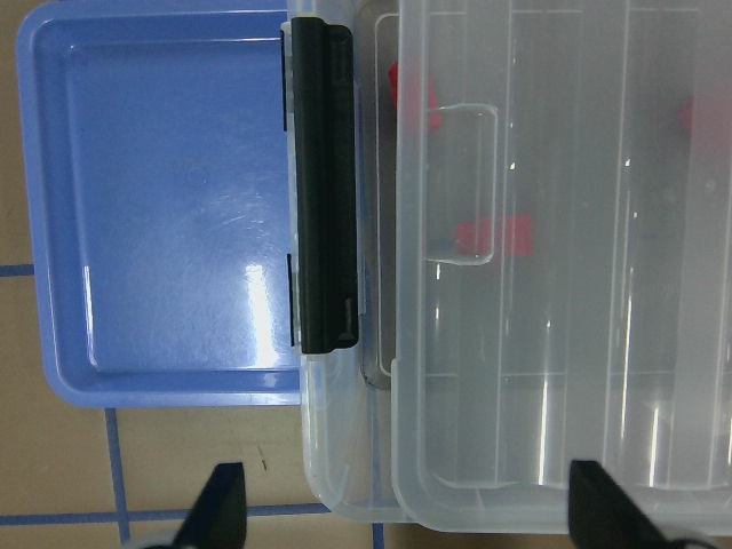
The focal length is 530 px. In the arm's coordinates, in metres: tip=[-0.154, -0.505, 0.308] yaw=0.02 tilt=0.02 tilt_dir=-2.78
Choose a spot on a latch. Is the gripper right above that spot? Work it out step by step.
Latch: pixel (325, 183)
Spot straight below the gripper: (390, 302)
Offset right in the image ≈ -0.038 m
Offset up in the image ≈ 0.094 m
Image right, in the arm's axes = (cos(yaw), sin(yaw)) = (cos(0.02), sin(0.02)) = (1.000, 0.020)
Image up, in the arm's axes = (-sin(yaw), cos(yaw)) = (-0.020, 1.000)
Move = offset right · image right + offset up · image up = -0.038 · (1.000, 0.020) + 0.094 · (-0.020, 1.000) = (-0.040, 0.093) m
Target = tip + move = (-0.154, -0.505) + (-0.040, 0.093) = (-0.194, -0.412) m
Length of the move = √((-0.040)² + 0.093²) = 0.101 m
Lined up (within 0.02 m)? 0.101 ≥ 0.02, so no
